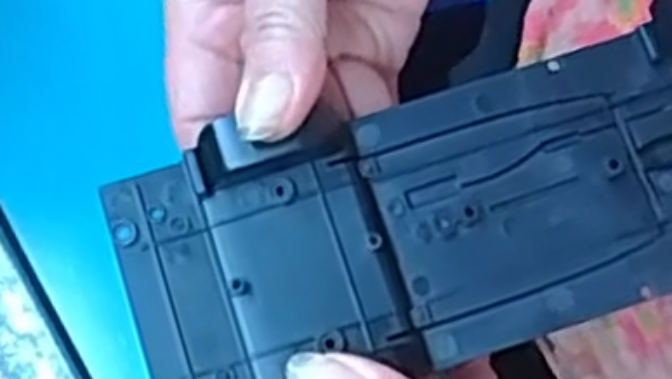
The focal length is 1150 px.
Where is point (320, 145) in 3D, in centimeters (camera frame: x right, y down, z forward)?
(-0.4, -1.2, 29.8)

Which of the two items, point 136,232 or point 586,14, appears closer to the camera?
point 136,232

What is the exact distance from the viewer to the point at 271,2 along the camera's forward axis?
28.1 cm

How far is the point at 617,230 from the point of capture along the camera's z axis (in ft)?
0.983

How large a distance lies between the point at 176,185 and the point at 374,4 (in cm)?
8.3

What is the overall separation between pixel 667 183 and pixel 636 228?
1.5 cm

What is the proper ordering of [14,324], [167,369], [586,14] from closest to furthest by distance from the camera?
[167,369]
[14,324]
[586,14]

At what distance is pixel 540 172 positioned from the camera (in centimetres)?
30.2

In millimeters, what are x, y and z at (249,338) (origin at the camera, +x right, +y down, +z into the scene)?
(-22, 37, 286)

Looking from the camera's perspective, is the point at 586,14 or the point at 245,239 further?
the point at 586,14

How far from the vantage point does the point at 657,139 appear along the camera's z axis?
1.002 ft

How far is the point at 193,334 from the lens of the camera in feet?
0.939

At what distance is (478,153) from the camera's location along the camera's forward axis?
0.995 feet

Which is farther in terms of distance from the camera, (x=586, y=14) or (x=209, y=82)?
(x=586, y=14)

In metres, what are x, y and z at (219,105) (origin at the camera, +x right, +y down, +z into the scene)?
(-0.032, -0.023, 0.312)

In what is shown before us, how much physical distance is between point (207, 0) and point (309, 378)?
0.104 metres

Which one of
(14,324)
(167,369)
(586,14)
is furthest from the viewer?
(586,14)

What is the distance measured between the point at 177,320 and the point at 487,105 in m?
0.099

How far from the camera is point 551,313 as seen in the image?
293mm

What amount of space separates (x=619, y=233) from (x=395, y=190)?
5.9 centimetres

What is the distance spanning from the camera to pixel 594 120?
306 millimetres

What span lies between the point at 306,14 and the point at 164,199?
6.0 centimetres

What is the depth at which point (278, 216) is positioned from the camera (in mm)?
293
